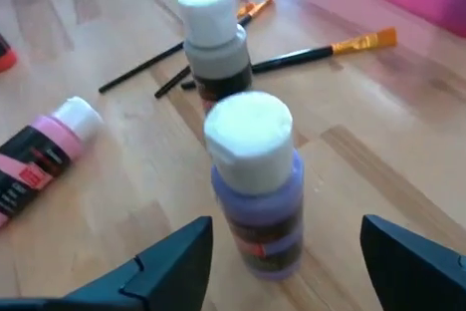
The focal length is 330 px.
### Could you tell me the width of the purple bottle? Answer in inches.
About 1.2 inches

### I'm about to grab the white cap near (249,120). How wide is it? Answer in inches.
About 1.0 inches

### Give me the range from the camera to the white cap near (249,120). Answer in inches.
About 3.7 inches

